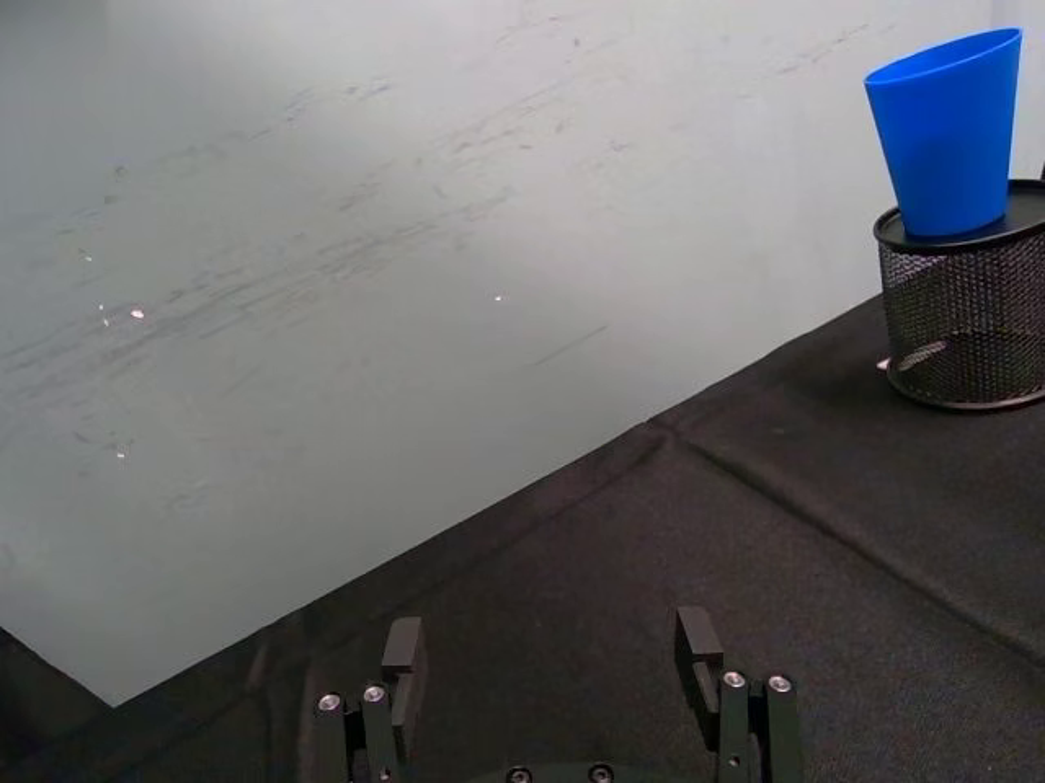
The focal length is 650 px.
**Question:** The length of the blue cup is what?
**Answer:** about 9.2 cm

**Question:** what is distance of the blue cup to the camera
**Answer:** about 28.7 cm

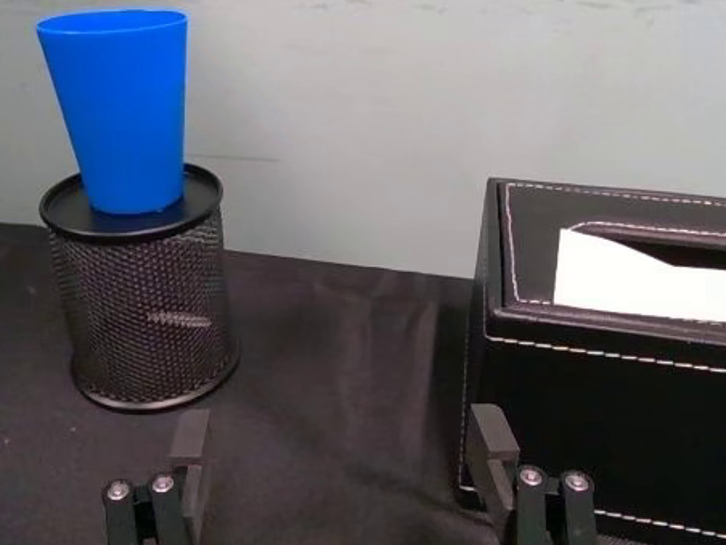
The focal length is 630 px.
**Question:** what is distance of the blue cup to the camera
**Answer:** about 24.6 cm

